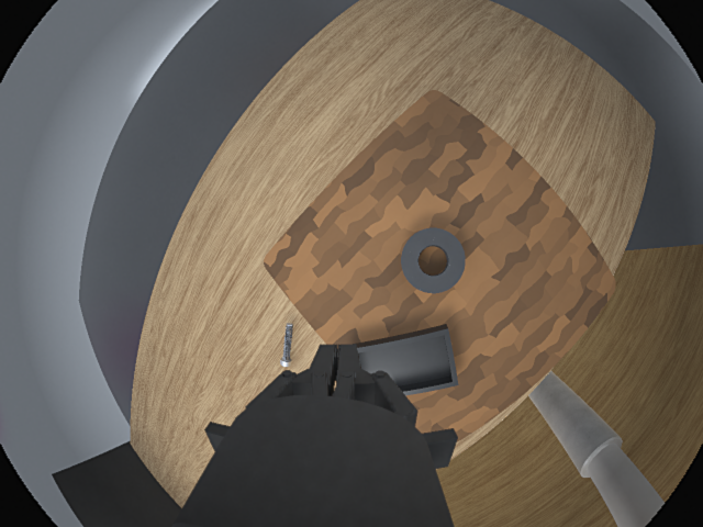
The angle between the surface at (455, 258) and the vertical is 90°.
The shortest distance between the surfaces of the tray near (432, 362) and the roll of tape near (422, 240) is 3.8cm.
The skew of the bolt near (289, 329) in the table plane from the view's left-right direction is 80°.
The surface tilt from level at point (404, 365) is 0°.
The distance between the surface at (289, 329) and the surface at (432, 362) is 17.9cm.
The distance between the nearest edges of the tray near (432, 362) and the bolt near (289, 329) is 7.6cm.
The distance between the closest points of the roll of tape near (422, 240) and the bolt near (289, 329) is 15.3cm.
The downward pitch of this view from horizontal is 74°.
